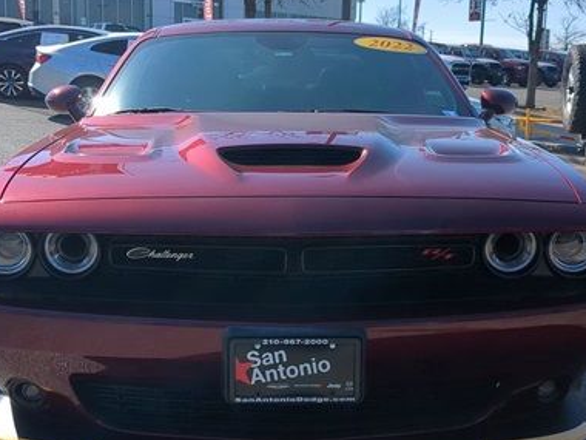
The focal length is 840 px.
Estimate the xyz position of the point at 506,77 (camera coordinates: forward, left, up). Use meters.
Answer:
(37.71, -9.60, 6.37)

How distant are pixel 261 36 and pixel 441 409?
2.27 metres

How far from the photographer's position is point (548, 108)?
22438 millimetres

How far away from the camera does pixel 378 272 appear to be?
241 cm

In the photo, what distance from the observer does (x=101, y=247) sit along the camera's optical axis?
2.42 m

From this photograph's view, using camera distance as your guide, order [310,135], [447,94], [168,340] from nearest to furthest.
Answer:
[168,340] < [310,135] < [447,94]

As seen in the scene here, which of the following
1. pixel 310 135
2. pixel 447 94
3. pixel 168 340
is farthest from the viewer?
pixel 447 94

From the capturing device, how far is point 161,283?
7.97 feet

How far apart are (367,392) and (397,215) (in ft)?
1.68

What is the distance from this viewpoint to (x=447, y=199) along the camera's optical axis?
7.85ft

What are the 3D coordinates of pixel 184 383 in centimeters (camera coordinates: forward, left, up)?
(233, 30, -46)

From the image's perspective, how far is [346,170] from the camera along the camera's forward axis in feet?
8.36

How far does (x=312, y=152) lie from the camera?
2704 millimetres

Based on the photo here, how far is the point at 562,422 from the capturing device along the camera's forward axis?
8.62ft

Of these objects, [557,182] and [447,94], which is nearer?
[557,182]

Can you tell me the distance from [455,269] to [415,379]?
0.34 meters

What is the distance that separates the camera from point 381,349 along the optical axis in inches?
90.8

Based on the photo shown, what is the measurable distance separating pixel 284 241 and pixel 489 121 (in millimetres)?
2177

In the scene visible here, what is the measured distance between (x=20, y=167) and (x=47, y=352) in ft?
2.18

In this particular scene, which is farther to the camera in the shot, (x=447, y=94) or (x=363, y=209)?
(x=447, y=94)

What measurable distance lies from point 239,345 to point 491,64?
34001 millimetres

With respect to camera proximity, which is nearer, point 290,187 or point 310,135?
point 290,187

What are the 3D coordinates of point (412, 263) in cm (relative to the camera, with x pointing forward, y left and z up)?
(243, -35, -13)
